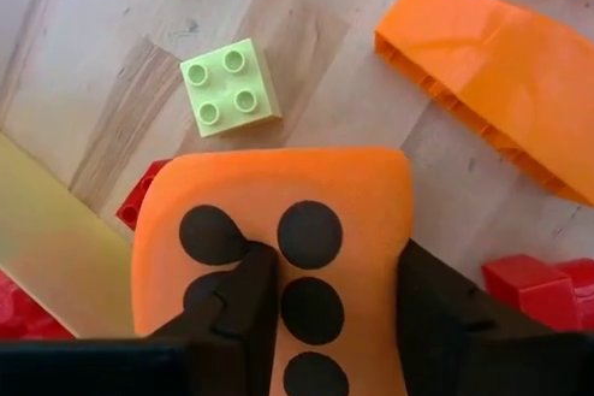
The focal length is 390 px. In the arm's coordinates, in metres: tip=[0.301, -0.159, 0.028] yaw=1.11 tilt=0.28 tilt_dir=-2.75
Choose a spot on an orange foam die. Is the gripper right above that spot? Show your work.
Orange foam die: at (271, 226)
Going straight down, the gripper lands at: (328, 256)
Error right in the picture ≈ -0.011 m
Error up in the picture ≈ 0.013 m
Picture right, in the arm's axes = (cos(yaw), sin(yaw)) = (cos(1.11), sin(1.11)) = (0.445, 0.896)
Picture up, in the arm's axes = (-sin(yaw), cos(yaw)) = (-0.896, 0.445)
Move = error right × picture right + error up × picture up = -0.011 × (0.445, 0.896) + 0.013 × (-0.896, 0.445) = (-0.017, -0.004) m
New position = tip + move = (0.301, -0.159) + (-0.017, -0.004) = (0.284, -0.163) m
Length of the move = √((-0.017)² + (-0.004)²) = 0.017 m
Lined up (within 0.02 m)? 0.017 < 0.02, so yes
